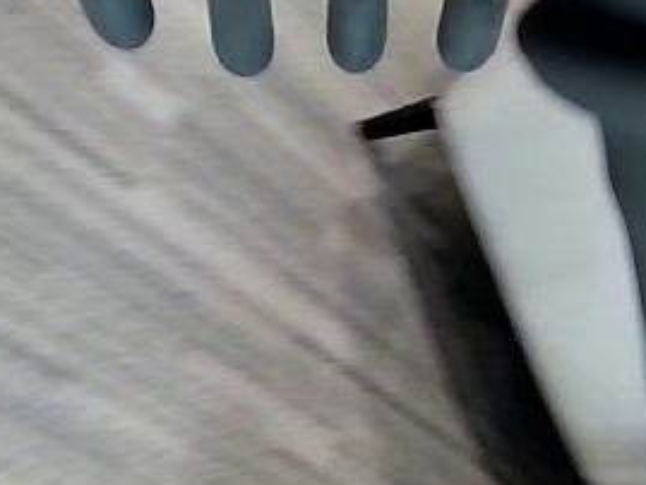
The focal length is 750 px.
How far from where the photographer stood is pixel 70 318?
559 mm

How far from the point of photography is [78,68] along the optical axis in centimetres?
62.3

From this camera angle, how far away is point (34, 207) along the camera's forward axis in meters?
0.565

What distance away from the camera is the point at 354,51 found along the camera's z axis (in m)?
0.182

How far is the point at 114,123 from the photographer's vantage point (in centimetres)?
63.2

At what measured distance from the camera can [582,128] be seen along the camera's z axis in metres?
0.561

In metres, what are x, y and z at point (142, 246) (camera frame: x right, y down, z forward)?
(-0.146, 0.004, 0.618)

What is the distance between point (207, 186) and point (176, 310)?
12.2cm

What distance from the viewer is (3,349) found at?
0.520 m

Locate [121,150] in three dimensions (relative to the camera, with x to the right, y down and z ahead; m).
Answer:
(-0.165, -0.074, 0.631)

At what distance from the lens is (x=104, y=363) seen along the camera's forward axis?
1.858 ft

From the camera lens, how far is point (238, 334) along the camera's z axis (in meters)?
0.657

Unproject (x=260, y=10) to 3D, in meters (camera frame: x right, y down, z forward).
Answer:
(-0.013, -0.048, 0.165)
